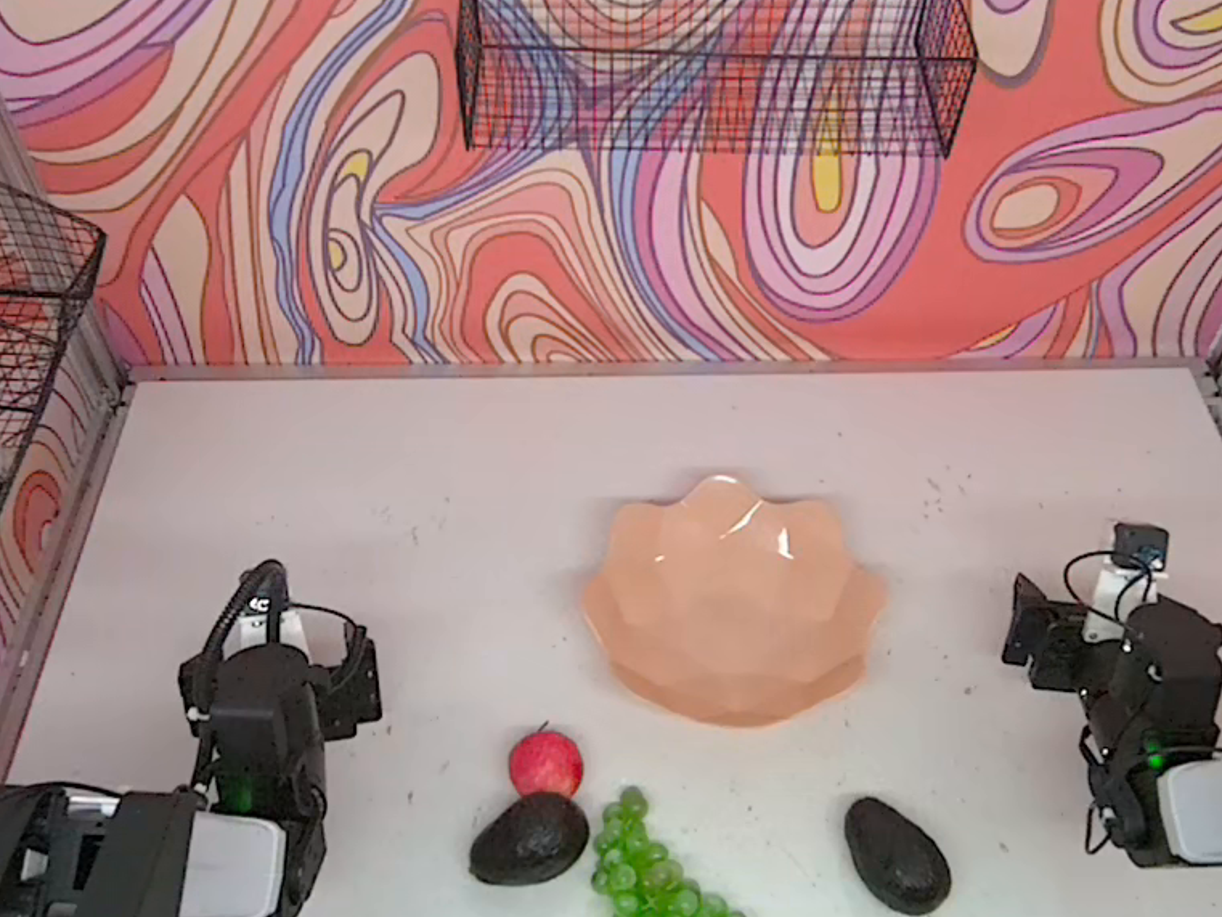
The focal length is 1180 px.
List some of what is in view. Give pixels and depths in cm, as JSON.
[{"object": "dark avocado", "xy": [532, 839], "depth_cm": 85.4}]
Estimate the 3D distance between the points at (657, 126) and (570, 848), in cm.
63.5
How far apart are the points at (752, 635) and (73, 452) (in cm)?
72.1
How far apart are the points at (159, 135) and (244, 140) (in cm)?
7.3
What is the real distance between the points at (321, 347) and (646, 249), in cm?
36.4
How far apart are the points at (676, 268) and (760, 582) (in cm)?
34.3
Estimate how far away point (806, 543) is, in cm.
105.8
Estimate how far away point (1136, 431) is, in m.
1.21
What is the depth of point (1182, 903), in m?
0.88
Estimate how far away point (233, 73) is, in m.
1.02
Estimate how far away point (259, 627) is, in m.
0.81
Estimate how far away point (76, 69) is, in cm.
100.4
